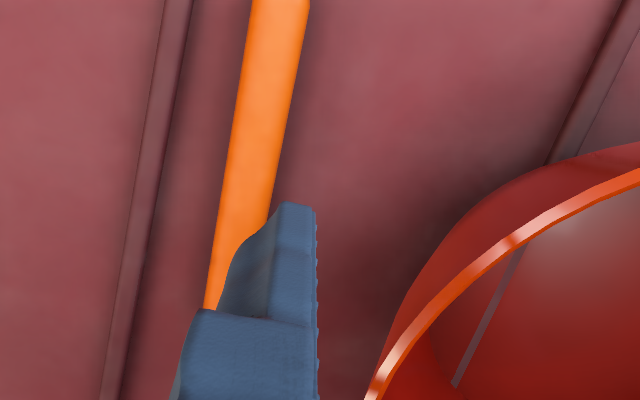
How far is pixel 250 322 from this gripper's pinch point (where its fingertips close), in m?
0.06

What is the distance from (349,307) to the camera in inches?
10.38

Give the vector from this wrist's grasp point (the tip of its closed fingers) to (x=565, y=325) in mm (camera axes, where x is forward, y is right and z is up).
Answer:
(110, 118, -42)

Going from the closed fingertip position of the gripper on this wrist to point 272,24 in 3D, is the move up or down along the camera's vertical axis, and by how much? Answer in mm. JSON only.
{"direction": "up", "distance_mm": 76}

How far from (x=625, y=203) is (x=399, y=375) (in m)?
0.12

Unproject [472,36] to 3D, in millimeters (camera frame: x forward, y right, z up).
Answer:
(214, 58, 62)

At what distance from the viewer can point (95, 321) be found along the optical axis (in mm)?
265

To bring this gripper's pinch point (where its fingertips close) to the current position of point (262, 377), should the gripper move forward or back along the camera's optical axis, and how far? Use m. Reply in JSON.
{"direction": "back", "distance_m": 0.069}

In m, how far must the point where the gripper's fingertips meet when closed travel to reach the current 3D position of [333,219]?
0.10

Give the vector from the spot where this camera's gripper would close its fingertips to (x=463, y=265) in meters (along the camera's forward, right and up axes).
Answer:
(-0.001, 0.042, -0.001)

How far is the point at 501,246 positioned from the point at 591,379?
6.86 inches

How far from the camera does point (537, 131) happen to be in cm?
22.9

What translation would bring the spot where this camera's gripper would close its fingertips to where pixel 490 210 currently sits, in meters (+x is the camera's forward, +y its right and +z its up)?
(0.030, 0.059, 0.013)

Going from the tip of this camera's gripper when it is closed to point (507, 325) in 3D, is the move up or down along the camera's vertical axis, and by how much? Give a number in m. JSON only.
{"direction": "down", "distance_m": 0.042}

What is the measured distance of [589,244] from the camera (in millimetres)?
242

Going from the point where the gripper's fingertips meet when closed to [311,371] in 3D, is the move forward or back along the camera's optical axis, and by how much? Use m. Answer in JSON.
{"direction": "back", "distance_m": 0.065}

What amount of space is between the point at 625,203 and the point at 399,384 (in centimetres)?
12.0

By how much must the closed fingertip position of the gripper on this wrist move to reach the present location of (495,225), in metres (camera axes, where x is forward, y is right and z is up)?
(0.009, 0.054, 0.009)

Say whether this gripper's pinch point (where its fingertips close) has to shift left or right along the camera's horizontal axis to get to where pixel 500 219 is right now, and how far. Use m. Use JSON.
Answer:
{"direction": "right", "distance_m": 0.056}

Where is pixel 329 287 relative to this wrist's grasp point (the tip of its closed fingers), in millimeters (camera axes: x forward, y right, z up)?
(109, 9, -24)
